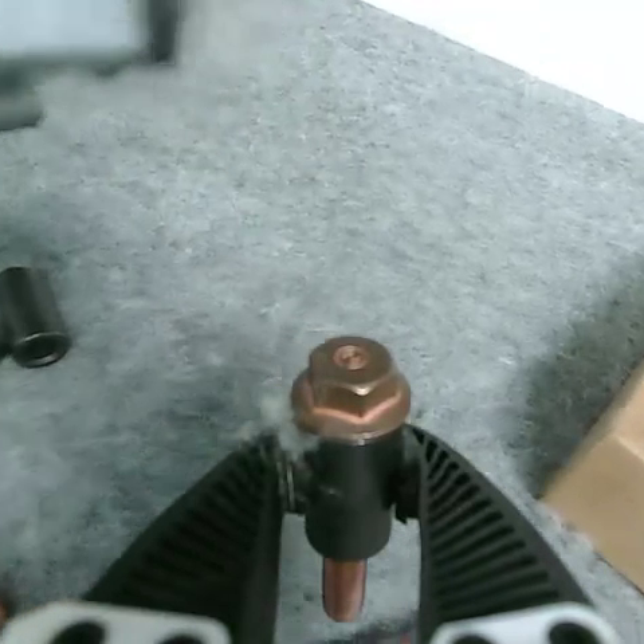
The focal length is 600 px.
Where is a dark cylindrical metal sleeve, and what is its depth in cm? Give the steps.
Location: (32, 318)
Edges: (16, 267), (46, 364)
Apparent span = sqrt((46 - 16)^2 + (364 - 267)^2) = 102 px
True span: about 3.7 cm
Distance = focal length * true span / apparent span = 600 * 3.7 / 102 = 21.8 cm
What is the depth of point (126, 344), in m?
0.22
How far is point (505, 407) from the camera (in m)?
0.23
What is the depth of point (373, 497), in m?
0.10
